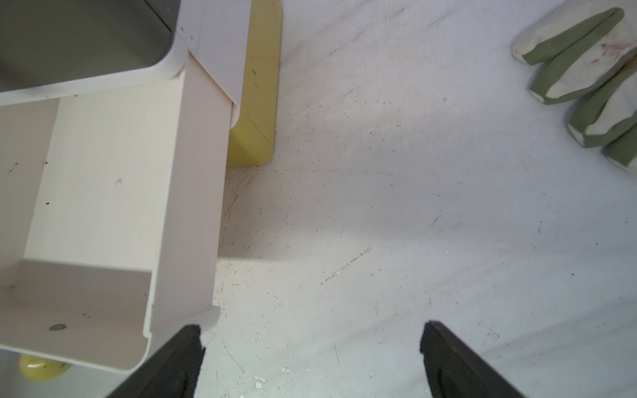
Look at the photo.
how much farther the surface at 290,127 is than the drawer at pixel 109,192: 7.1 centimetres
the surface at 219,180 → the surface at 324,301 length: 13.4 centimetres
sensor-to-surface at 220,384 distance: 23.0 centimetres
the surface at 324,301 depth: 22.8 centimetres
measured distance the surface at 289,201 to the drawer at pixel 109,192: 15.3 centimetres
